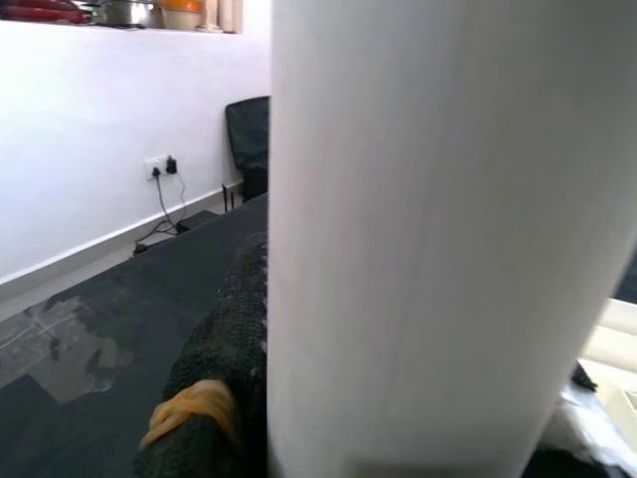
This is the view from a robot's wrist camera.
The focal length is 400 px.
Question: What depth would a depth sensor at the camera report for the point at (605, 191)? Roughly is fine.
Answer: 6 cm

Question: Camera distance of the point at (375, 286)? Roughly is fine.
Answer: 7 cm

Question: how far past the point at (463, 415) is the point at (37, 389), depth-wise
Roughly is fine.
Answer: 20 cm

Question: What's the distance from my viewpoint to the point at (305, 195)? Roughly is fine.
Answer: 7 cm

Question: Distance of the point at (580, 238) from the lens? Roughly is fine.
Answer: 6 cm

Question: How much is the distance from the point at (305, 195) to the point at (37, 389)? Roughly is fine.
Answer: 30 cm

